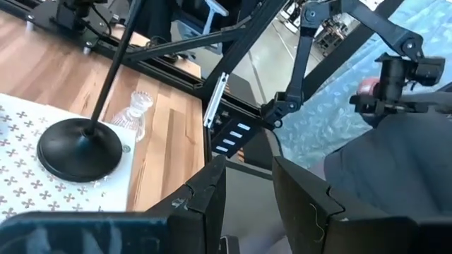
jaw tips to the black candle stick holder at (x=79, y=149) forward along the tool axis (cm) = 9
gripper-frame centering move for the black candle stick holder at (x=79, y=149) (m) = 0.14 to the left / 0.03 down
